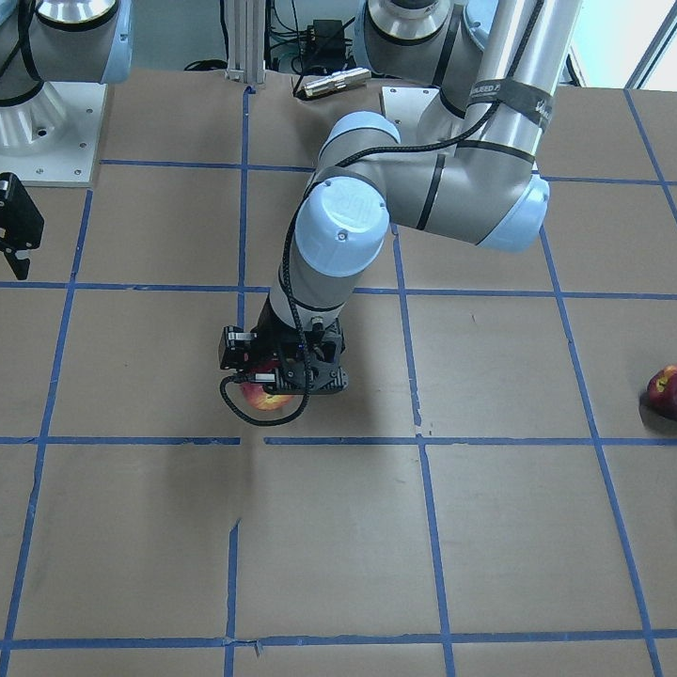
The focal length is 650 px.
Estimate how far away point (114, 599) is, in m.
0.750
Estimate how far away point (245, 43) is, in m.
1.127
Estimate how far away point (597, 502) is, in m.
0.833
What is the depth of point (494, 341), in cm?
94.7
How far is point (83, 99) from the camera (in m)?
1.137
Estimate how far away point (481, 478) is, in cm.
84.1
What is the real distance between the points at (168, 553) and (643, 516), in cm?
59.5
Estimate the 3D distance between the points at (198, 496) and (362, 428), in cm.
23.0
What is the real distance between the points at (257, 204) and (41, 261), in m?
0.341
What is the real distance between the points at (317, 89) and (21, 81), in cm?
49.1
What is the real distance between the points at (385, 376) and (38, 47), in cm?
66.8
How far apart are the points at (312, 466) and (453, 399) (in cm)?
22.0
